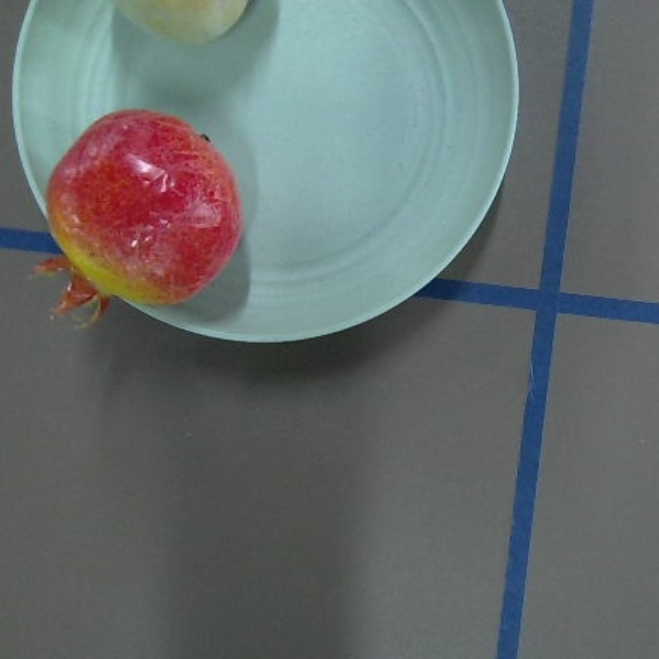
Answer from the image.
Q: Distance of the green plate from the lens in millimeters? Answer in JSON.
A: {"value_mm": 346}
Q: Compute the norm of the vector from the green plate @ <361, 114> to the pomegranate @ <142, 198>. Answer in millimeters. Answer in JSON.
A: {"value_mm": 124}
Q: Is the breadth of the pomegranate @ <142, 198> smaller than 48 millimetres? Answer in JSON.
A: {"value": false}
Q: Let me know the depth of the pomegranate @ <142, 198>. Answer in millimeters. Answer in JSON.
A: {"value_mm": 272}
